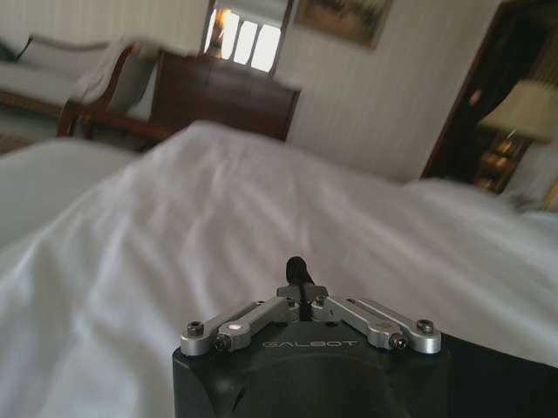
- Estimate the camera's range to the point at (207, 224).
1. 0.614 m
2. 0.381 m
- 1. 0.614 m
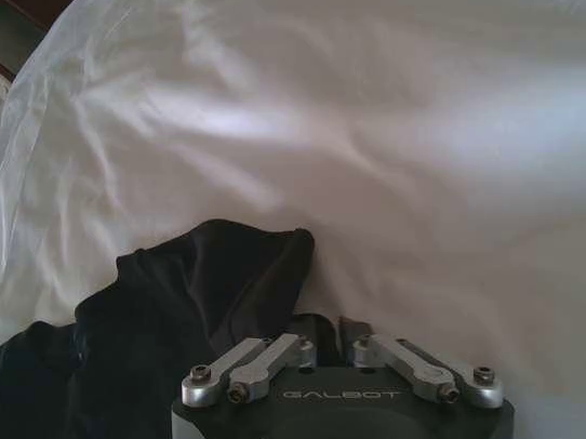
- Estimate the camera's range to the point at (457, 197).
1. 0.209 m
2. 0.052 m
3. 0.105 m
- 1. 0.209 m
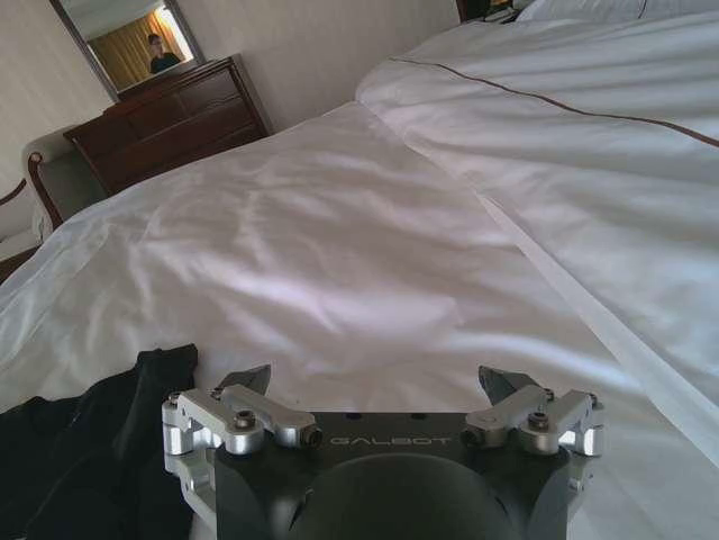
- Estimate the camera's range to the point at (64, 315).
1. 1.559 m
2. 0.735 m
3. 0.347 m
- 2. 0.735 m
